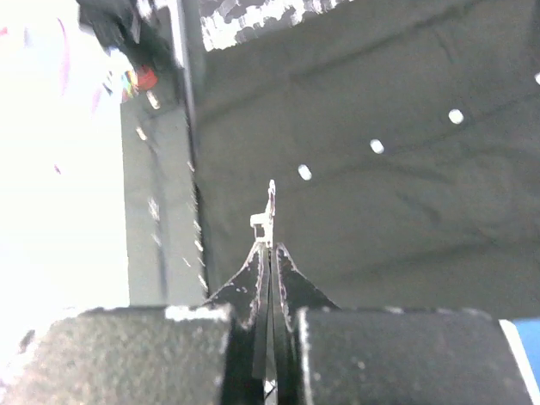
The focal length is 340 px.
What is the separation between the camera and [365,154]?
1.279ft

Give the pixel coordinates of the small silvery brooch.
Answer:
[269, 216]

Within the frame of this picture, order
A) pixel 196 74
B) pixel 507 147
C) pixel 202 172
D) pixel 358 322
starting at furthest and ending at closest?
pixel 196 74
pixel 202 172
pixel 507 147
pixel 358 322

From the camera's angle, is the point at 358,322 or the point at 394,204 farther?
the point at 394,204

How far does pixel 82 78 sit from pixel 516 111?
2.148ft

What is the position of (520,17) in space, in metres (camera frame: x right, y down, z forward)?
(0.265, -0.196, 0.351)

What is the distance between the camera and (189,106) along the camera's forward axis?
505 mm

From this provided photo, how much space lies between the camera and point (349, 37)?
1.418 ft

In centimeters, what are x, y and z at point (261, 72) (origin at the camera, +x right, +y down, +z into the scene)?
(-1.1, -17.8, 46.4)

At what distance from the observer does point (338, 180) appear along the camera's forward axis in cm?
39.5

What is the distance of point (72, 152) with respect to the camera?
563mm

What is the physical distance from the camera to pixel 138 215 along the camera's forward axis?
48.3 cm

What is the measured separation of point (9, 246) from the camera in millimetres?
559

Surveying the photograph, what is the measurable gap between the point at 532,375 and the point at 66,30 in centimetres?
87.4

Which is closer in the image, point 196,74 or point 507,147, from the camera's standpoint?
point 507,147

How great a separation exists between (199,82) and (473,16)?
0.36 meters

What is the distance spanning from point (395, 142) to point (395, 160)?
22 millimetres

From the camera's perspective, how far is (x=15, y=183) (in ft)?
1.95

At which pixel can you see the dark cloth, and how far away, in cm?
[408, 211], 35.8 cm
